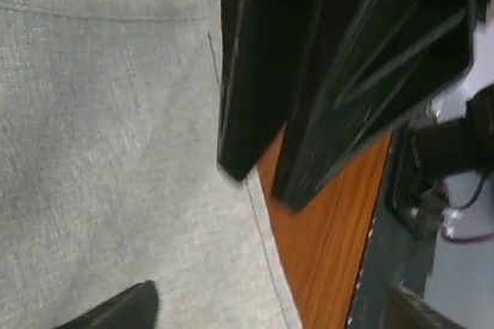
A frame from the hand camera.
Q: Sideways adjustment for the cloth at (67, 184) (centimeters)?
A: Roughly 9.7 cm left.
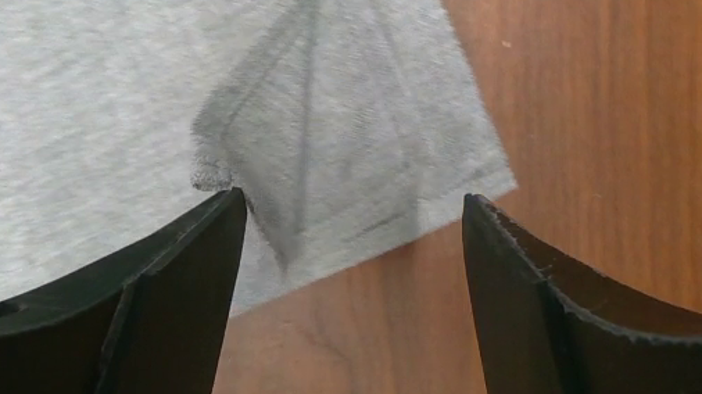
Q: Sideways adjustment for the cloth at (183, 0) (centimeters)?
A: Roughly 5.9 cm left.
